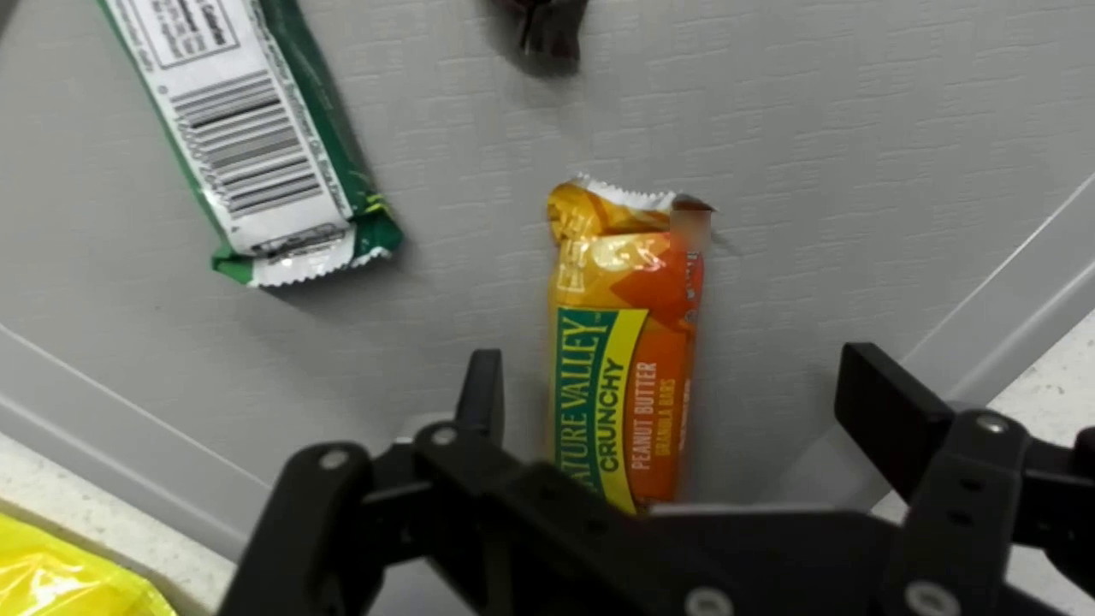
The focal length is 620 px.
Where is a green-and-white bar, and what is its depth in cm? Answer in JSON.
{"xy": [247, 155], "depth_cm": 15.5}
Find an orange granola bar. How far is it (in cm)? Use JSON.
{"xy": [624, 342], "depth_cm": 17.1}
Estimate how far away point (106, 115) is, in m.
0.176
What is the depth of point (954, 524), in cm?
8.3
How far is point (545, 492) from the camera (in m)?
0.091
